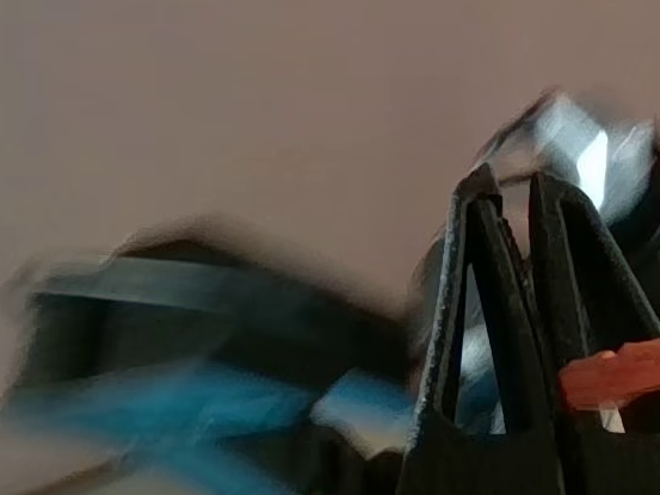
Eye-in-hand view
The camera's distance to the point at (328, 123) comes out to 674 mm.
Judging by eye, the point at (389, 86) is 677 mm from the camera.
The straight-line distance between the point at (389, 86) and the point at (79, 156) is 258 mm.
Measured in 3D, the distance from the point at (361, 69) to the point at (440, 5) is 91 mm.
The range from the camera to the point at (361, 69) is 664 mm.
For the point at (25, 87) versus the point at (425, 230), closer to the camera is the point at (25, 87).
